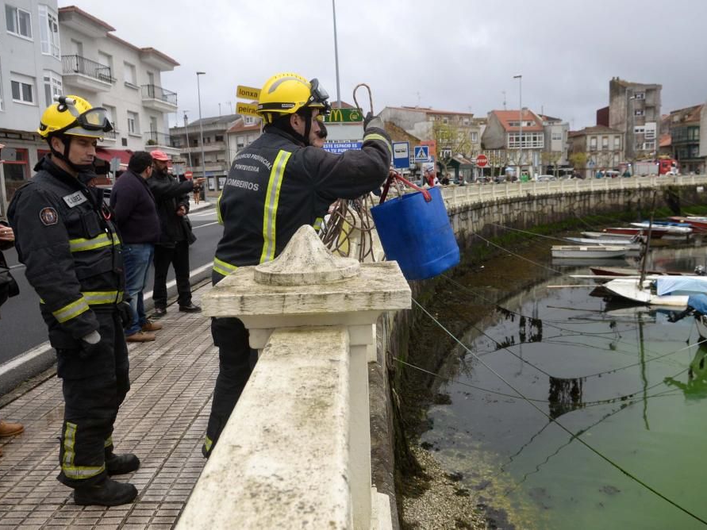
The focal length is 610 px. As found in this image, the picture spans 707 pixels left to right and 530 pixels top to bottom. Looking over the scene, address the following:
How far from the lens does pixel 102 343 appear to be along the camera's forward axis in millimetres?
3120

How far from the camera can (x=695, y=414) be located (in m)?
10.7

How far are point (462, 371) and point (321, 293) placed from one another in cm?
1101

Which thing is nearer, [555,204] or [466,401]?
[466,401]

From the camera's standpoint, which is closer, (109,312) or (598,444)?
(109,312)

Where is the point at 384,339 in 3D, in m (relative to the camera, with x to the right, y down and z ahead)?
(0.34, 0.82, 6.79)

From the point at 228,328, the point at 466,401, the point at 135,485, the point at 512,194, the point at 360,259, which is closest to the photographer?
the point at 228,328

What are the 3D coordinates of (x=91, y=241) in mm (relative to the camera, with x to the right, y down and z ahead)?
(-1350, -121, 3175)

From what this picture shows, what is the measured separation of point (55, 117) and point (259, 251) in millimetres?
1284

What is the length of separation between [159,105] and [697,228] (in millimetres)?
33272

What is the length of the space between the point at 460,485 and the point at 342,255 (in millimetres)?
3484

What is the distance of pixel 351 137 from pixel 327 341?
9.36 metres

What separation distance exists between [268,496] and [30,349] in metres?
5.90

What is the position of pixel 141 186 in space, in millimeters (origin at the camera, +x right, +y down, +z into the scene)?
(-2119, -782, 6152)

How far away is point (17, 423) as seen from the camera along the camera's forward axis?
4.18 metres

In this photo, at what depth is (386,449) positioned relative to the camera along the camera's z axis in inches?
175

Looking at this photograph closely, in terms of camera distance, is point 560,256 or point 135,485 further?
point 560,256

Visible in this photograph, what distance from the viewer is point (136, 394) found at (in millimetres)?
4775

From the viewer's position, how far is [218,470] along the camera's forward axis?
117 centimetres

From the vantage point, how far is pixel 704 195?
47.4 meters

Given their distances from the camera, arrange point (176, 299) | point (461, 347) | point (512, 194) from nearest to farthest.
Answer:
point (176, 299), point (461, 347), point (512, 194)

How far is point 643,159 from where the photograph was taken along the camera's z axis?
79.5 m

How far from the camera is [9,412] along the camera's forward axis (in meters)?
4.41
